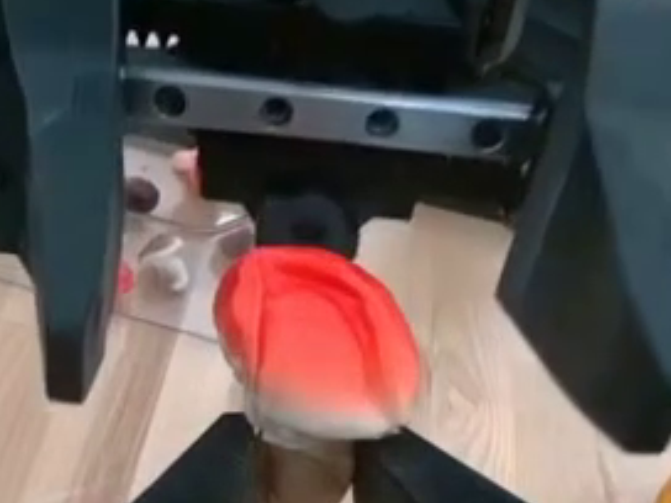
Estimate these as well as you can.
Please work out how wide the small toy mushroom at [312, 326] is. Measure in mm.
Approx. 20 millimeters

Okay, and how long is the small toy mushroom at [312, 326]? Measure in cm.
Approx. 3.0 centimeters

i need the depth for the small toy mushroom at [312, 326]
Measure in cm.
Approx. 9.2 centimeters

